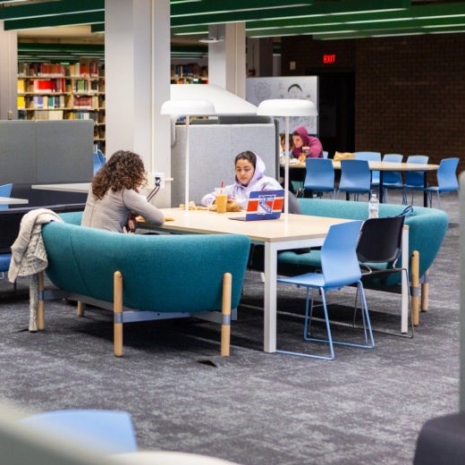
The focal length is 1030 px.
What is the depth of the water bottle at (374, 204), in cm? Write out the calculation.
Edge pixels: (373, 193), (373, 218)
True size ~ 17.0 cm
Apparent size = 218 - 193 = 25 px
Distance = focal length * true size / apparent size = 1030 * 17.0 / 25 = 700.4 cm
